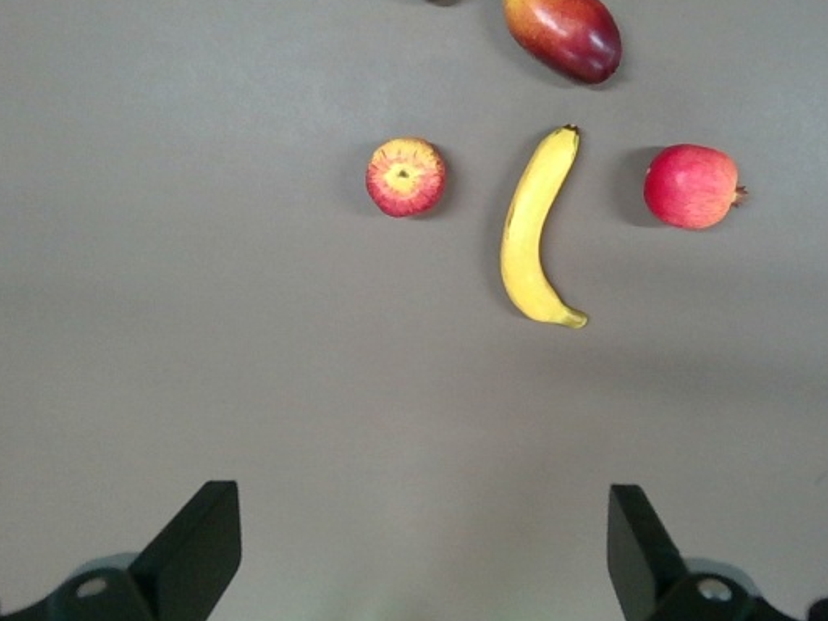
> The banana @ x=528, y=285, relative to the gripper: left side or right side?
right
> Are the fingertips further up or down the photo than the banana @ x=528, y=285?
down
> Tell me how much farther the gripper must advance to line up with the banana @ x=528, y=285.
43 cm
